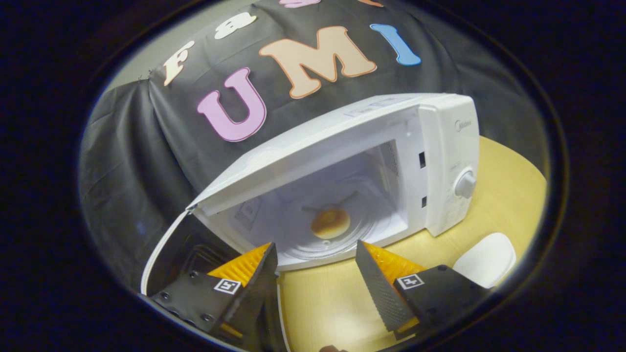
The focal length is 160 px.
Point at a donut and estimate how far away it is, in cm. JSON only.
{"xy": [331, 221], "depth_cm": 31.4}
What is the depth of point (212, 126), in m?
0.52
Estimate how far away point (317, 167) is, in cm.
15.2
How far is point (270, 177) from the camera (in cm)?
15.7
